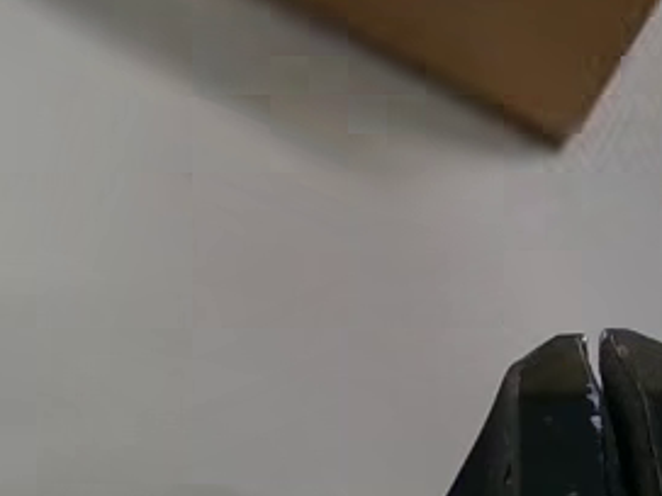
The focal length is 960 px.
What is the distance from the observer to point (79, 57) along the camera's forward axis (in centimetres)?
15.0

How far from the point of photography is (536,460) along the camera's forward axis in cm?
6.7

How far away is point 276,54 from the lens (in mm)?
159

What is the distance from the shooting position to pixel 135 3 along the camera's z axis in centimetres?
15.6

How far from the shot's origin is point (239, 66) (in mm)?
157

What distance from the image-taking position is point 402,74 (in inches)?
6.46

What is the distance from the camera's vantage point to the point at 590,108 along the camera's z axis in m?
0.160

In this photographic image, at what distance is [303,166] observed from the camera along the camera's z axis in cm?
14.9
